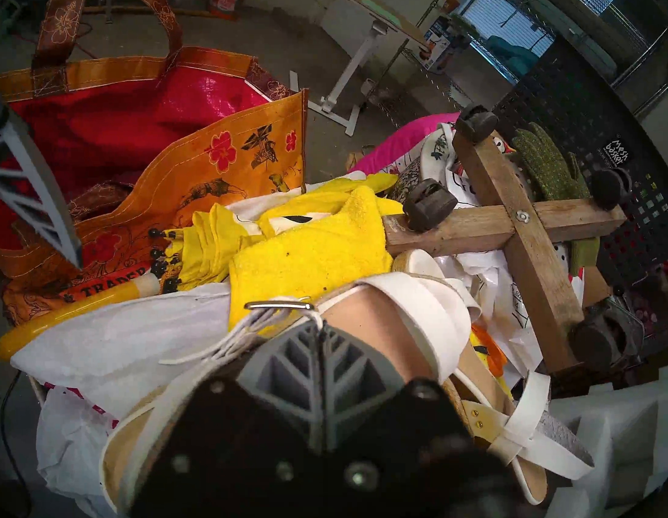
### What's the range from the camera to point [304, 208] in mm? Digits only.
355

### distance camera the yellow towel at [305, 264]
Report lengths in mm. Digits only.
241

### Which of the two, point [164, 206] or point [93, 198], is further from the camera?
point [93, 198]

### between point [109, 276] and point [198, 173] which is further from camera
point [198, 173]

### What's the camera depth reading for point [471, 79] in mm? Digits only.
2148

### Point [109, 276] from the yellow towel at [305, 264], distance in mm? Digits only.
158

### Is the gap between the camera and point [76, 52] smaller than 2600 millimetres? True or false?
True.

